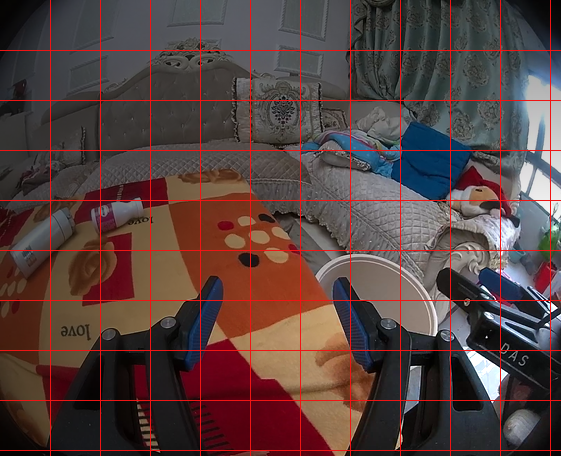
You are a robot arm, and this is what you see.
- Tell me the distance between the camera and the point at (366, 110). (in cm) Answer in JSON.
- {"result_cm": 160.8}
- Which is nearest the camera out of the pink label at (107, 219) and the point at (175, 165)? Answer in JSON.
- {"result": "pink label at (107, 219)"}
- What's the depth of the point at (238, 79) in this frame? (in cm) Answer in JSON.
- {"result_cm": 124.7}
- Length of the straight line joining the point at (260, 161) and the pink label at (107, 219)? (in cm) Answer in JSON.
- {"result_cm": 93.5}
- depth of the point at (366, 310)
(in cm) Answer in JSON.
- {"result_cm": 8.5}
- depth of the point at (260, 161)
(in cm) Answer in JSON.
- {"result_cm": 113.9}
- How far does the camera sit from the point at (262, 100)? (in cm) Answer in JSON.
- {"result_cm": 130.2}
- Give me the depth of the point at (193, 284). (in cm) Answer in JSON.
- {"result_cm": 25.3}
